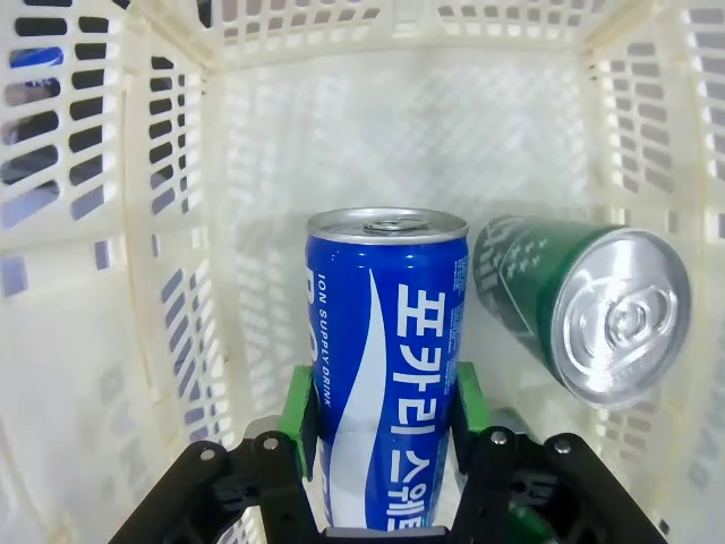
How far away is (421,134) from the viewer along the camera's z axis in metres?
0.216

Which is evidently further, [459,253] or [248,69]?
[248,69]

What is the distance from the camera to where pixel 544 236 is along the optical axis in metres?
0.127

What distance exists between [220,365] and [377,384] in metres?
0.146

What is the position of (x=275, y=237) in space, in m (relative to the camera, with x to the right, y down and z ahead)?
(-0.048, -0.024, 0.229)

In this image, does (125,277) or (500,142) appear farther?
(500,142)

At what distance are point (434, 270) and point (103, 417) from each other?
0.383ft

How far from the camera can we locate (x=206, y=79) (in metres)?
0.210

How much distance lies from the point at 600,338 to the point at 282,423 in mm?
94

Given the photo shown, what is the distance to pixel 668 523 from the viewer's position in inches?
5.26

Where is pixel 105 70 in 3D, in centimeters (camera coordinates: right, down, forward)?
(-9.5, -7.8, 11.8)

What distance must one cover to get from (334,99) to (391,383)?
0.167m

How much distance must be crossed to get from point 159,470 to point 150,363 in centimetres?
4.6

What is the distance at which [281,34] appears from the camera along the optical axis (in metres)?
0.187

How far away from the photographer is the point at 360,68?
0.211 metres

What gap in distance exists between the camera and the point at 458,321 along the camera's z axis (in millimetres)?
117

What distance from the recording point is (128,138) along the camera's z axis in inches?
5.42

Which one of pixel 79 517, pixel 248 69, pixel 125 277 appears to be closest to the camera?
pixel 79 517

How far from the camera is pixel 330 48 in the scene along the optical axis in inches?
8.08

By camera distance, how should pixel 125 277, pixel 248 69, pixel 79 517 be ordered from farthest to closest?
pixel 248 69, pixel 125 277, pixel 79 517

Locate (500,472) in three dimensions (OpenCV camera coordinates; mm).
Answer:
(33, 46, 88)

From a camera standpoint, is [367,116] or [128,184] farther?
[367,116]

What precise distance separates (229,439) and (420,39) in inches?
10.24
